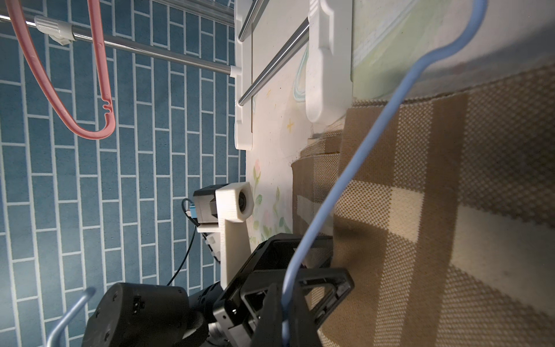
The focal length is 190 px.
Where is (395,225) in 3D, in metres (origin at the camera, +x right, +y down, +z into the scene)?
(0.080, 0.030, 0.134)

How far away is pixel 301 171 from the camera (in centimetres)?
28.7

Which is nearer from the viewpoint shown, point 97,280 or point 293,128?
point 293,128

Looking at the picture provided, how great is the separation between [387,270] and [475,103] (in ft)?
0.35

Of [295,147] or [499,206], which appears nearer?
[499,206]

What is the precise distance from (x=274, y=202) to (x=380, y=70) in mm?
294

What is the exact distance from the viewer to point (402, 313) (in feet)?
0.43

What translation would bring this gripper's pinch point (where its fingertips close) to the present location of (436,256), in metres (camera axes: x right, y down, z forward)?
(0.091, -0.009, 0.019)

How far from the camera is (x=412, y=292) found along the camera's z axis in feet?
0.41

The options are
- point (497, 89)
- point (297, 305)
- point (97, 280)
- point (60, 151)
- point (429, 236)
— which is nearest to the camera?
point (297, 305)

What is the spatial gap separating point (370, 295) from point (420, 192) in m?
0.09

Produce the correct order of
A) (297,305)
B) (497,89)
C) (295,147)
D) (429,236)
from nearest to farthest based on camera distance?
1. (297,305)
2. (497,89)
3. (429,236)
4. (295,147)

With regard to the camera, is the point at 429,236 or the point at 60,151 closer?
the point at 429,236

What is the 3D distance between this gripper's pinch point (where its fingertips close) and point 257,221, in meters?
0.43

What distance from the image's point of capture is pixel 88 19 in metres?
0.47

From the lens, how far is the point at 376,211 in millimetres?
147

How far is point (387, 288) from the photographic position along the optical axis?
14.2cm

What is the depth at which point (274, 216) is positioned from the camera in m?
0.42

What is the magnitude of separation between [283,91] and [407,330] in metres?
0.36

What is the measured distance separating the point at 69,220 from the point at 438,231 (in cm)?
72.6

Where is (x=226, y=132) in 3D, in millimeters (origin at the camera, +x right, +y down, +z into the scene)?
(-177, -146, 643)

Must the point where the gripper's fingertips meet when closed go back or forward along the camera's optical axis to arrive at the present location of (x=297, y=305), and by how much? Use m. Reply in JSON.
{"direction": "back", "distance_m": 0.021}

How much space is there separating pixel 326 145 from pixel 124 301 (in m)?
0.23

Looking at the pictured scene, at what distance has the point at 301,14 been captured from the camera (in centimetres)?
31.9

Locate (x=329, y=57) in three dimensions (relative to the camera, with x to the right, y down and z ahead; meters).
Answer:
(0.051, -0.120, 0.205)

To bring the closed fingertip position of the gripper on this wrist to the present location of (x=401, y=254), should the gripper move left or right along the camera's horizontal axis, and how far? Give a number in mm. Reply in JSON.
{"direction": "right", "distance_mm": 81}

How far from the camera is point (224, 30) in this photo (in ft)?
2.01
